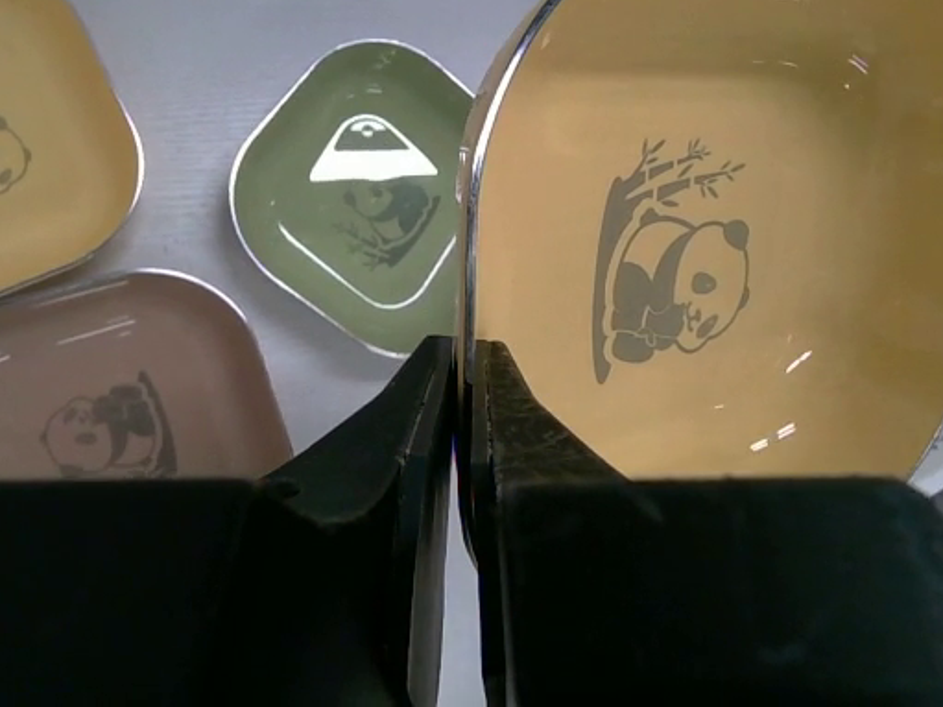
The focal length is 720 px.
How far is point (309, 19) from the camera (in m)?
0.38
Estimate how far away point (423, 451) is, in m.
0.09
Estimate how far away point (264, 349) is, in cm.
35.8
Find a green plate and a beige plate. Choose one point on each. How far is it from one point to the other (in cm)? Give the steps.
Green plate: pixel (342, 189), depth ≈ 38.2 cm
Beige plate: pixel (742, 152), depth ≈ 16.7 cm
Gap across the image ≈ 13.8 cm
Depth gap = 38.2 - 16.7 = 21.5 cm
Total distance = √(gap across the image² + depth gap²) = √(13.8² + 21.5²) = 25.5 cm
